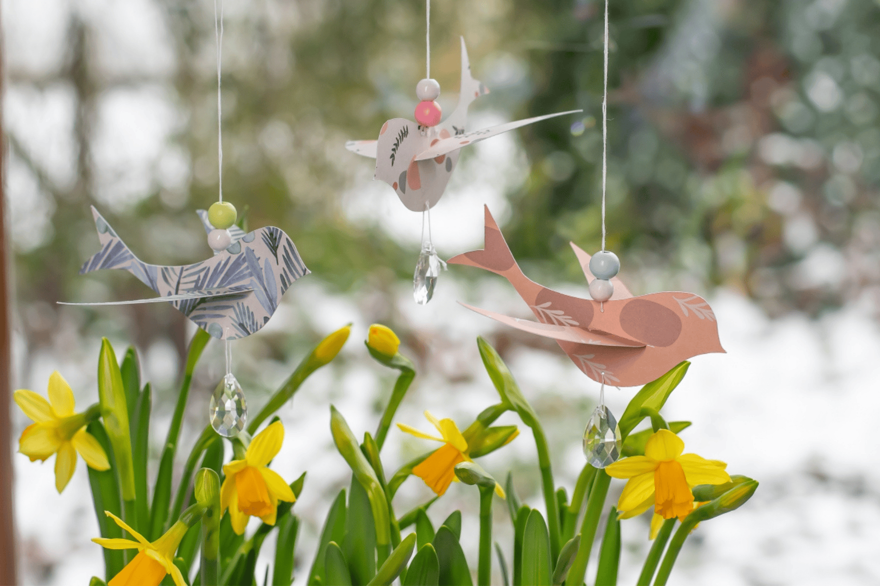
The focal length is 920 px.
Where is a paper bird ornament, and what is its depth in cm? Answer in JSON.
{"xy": [607, 323], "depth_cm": 37.4}
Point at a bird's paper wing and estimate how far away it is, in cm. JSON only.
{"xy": [171, 297], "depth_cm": 38.5}
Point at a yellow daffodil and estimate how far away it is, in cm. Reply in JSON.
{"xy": [664, 477], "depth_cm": 38.3}
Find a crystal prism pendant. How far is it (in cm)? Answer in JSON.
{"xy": [602, 438], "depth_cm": 37.6}
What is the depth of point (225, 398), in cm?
39.6
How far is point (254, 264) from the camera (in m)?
0.391
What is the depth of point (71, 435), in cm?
44.6
